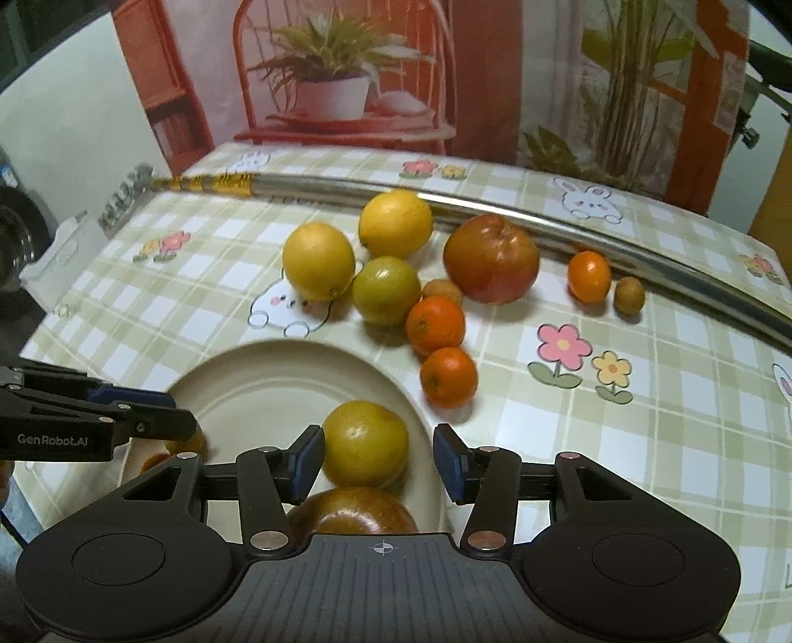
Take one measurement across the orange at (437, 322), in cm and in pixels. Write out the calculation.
Physical size ≈ 3.8 cm
Edge pixels: (406, 332), (464, 315)
Apparent size = √((464 - 406)² + (332 - 315)²) = 60 px
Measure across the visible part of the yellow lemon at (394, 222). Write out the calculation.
Physical size ≈ 5.9 cm
Edge pixels: (358, 221), (433, 225)
Apparent size = √((433 - 358)² + (225 - 221)²) = 75 px
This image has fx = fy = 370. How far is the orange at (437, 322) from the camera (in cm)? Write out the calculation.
Distance = focal length · physical size / apparent size = 370 · 3.8 / 60 = 23.4 cm
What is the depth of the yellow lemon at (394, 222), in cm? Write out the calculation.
Distance = focal length · physical size / apparent size = 370 · 5.9 / 75 = 29.1 cm
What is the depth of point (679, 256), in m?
0.279
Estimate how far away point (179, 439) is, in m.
0.184
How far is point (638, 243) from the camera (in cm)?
29.3
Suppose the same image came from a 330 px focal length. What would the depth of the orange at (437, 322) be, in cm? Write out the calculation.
Distance = focal length · physical size / apparent size = 330 · 3.8 / 60 = 20.9 cm
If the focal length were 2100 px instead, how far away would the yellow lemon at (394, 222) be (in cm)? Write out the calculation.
Distance = focal length · physical size / apparent size = 2100 · 5.9 / 75 = 165.2 cm
